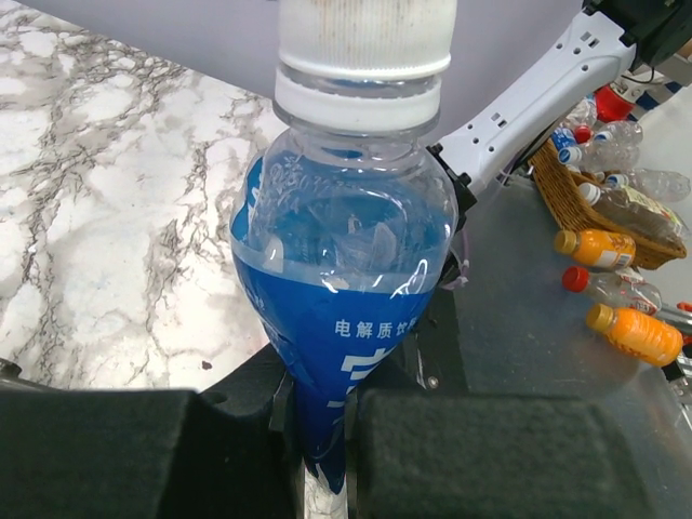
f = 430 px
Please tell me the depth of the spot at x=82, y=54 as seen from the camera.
roughly 55.2 cm
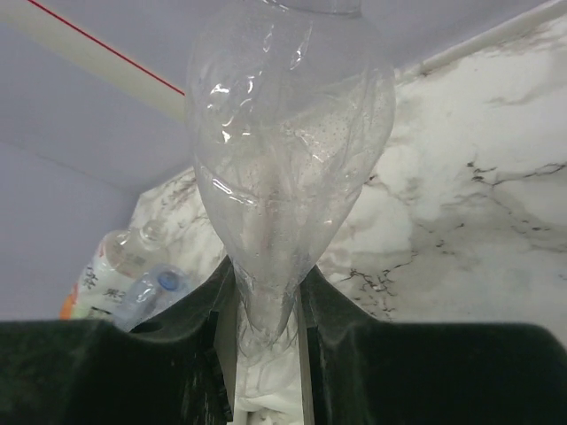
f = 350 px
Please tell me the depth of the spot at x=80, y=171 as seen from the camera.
roughly 68.0 cm
